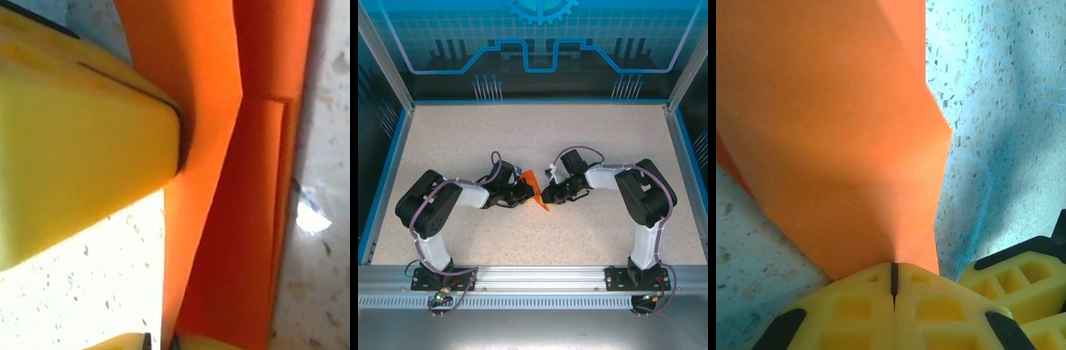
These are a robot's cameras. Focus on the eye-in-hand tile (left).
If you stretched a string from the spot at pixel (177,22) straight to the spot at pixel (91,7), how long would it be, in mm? 37
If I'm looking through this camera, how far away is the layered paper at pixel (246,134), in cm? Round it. 8
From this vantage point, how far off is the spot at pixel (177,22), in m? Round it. 0.09
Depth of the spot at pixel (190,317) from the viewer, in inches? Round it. 4
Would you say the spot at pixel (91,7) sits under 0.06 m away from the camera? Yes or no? No.
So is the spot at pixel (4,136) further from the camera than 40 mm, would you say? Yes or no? Yes.
